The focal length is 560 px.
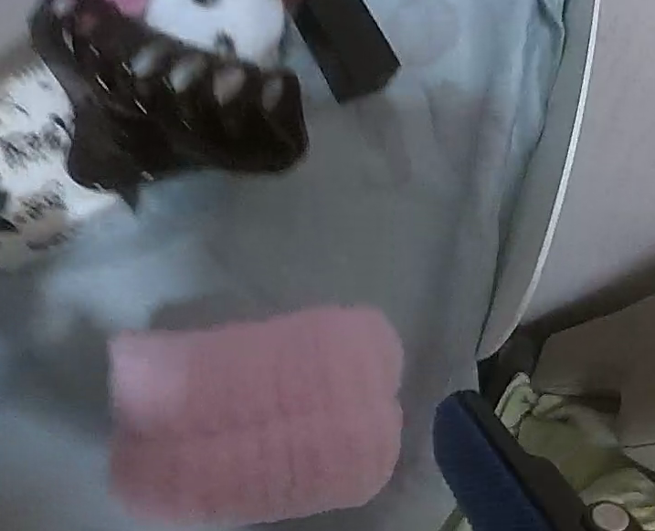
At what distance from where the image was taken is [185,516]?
4.79 inches

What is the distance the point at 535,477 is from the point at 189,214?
13.6cm

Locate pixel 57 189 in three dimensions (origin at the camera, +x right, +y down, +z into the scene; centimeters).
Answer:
(-7.9, -2.2, 15.1)

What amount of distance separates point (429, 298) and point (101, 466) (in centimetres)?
11.7

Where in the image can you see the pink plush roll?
(256, 414)

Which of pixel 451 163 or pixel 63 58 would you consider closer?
pixel 63 58

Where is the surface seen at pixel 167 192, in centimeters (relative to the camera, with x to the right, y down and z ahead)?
(-5.3, -2.4, 18.2)

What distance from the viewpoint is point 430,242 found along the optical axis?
0.628 feet

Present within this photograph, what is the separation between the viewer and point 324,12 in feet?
0.578

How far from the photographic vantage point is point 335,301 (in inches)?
7.07

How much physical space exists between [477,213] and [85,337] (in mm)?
140

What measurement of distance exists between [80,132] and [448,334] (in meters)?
0.131

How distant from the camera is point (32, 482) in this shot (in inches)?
5.83

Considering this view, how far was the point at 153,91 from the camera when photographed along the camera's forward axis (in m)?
0.137

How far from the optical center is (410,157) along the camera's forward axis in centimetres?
20.0

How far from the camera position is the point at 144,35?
0.140m

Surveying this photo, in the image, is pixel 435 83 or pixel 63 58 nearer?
pixel 63 58
